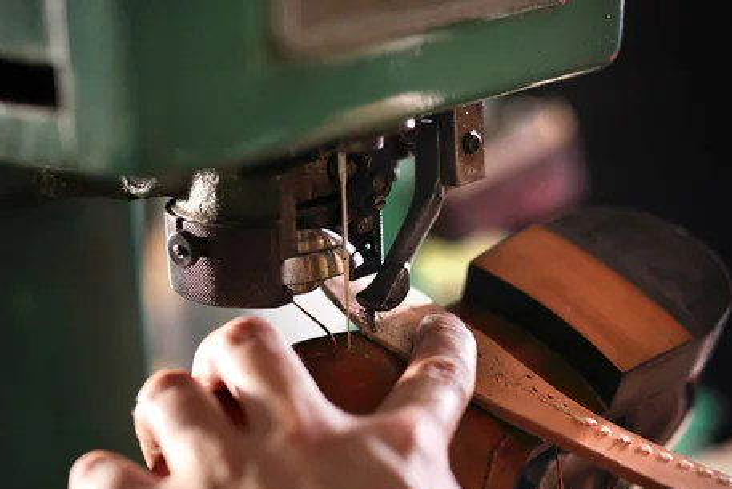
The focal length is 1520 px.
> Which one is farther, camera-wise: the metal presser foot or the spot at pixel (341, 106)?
metal presser foot
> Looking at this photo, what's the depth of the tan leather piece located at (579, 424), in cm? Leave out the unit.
43.2
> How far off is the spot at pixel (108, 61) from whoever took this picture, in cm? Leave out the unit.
33.4
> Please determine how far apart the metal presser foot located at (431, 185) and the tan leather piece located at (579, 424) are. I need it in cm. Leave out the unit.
8.3
